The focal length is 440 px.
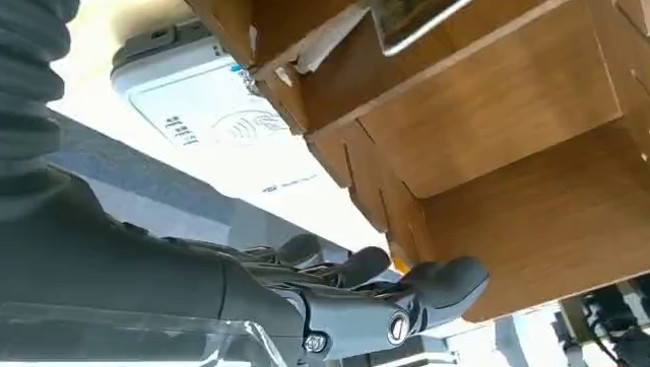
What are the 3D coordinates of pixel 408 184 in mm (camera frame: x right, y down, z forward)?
(42, 0, 217)

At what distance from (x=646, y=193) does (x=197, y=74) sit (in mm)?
194

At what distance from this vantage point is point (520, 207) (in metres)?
0.198

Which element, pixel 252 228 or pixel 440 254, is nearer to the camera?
pixel 440 254

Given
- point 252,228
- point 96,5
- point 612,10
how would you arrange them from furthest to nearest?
point 252,228 → point 96,5 → point 612,10

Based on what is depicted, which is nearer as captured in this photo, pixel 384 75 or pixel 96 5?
pixel 384 75

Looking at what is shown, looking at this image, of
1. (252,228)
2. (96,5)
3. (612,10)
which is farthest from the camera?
(252,228)

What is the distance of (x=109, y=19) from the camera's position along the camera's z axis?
7.41 inches

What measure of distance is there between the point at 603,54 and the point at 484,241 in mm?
94

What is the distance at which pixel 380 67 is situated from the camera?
130mm

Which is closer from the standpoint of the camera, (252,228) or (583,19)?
(583,19)

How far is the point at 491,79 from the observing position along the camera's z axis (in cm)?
17.3

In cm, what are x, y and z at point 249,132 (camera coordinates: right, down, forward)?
(-3.9, -2.7, 23.2)

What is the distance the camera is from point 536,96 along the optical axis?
179 millimetres

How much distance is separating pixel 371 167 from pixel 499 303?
84 mm

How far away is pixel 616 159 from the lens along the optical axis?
179 millimetres

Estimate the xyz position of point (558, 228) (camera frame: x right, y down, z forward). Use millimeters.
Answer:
(102, 20, 186)

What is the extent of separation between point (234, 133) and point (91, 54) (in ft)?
0.238

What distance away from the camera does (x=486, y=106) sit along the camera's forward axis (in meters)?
0.183

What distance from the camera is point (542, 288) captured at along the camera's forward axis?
0.599ft

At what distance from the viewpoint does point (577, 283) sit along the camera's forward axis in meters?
0.176

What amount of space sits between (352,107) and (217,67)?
0.085 meters

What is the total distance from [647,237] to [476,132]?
7.9 centimetres
